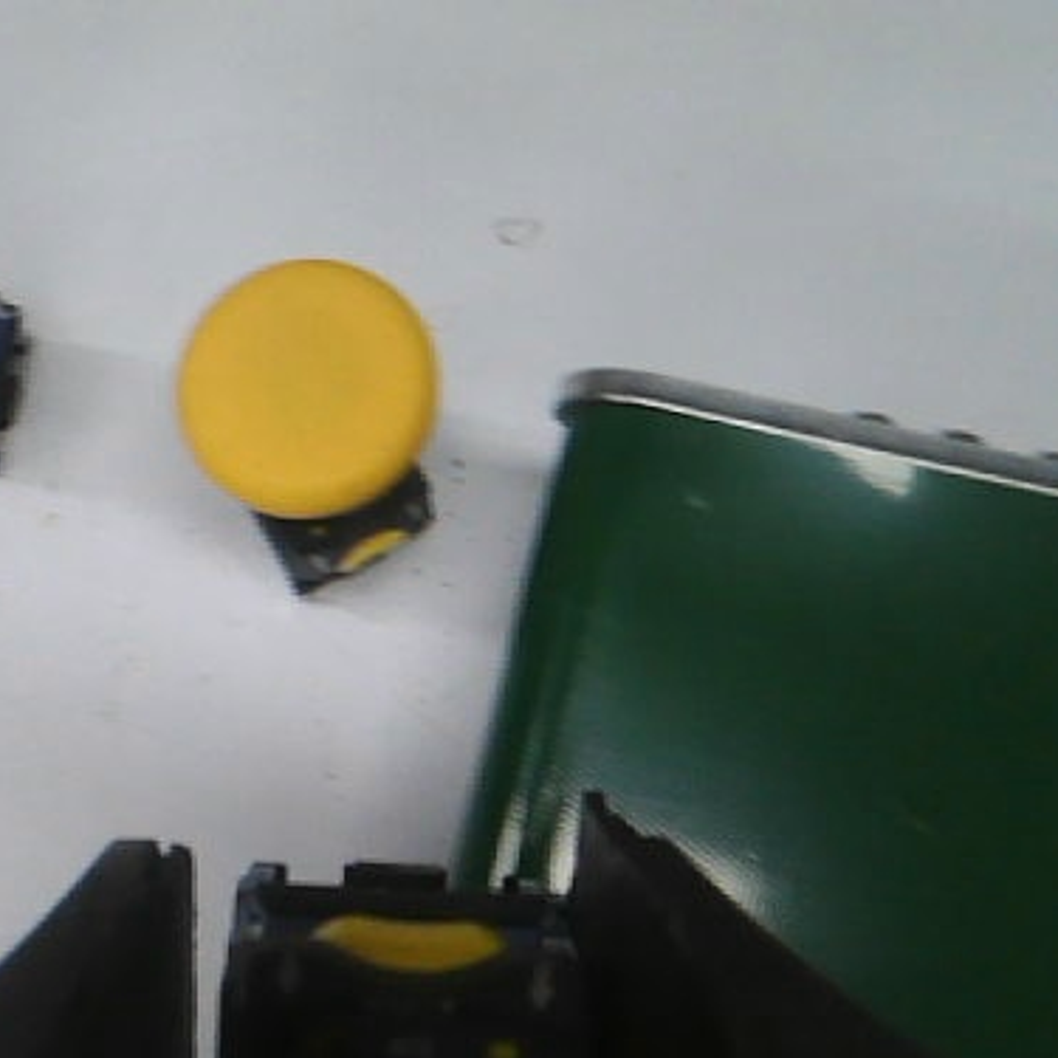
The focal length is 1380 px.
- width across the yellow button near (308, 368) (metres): 0.038
